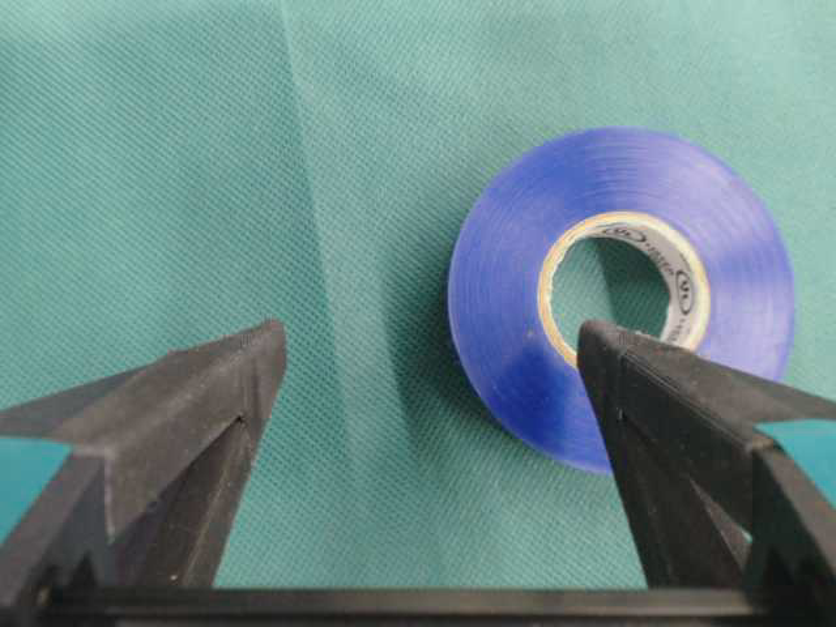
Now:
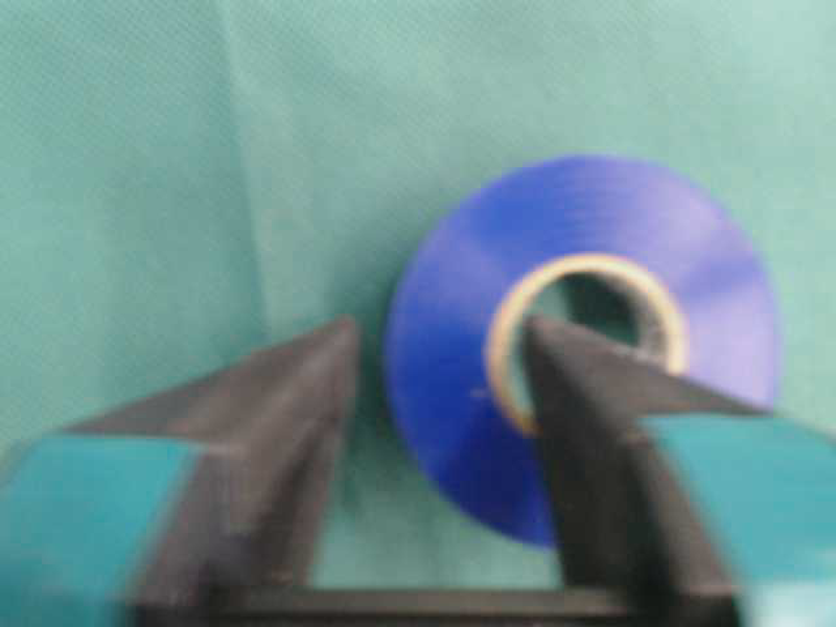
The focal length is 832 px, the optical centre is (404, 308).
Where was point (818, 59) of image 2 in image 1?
[794, 61]
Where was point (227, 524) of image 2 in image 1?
on the gripper
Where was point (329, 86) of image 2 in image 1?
[376, 90]
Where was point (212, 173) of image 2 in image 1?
[275, 164]
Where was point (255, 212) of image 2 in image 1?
[313, 197]
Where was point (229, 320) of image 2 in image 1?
[290, 291]
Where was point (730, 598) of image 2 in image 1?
on the gripper
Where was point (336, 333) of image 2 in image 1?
moved
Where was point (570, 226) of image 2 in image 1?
[591, 191]
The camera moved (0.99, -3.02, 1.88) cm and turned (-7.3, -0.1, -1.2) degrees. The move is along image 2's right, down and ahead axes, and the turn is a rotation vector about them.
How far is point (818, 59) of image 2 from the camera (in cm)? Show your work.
In image 1: (794, 61)
Lens distortion: small
Without the rotation = (794, 61) rotated by (7.3, 0.1, 1.2) degrees = (821, -51)
Shift in y = -51 - 59 = -110 px
Pixels from centre = -51 - 308 = -359 px
Depth = (focal length * move down - pixels from centre * move ahead) / shift = (832 * (-3.02) - (-359) * 1.88) / (-110) = (-2512.64 - (-674.92)) / (-110) = -1837.72 / (-110) = 16.7 cm
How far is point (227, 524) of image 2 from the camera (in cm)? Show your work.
In image 1: it moves with the camera, so can't triangulate
Estimated depth ~ 9.1 cm
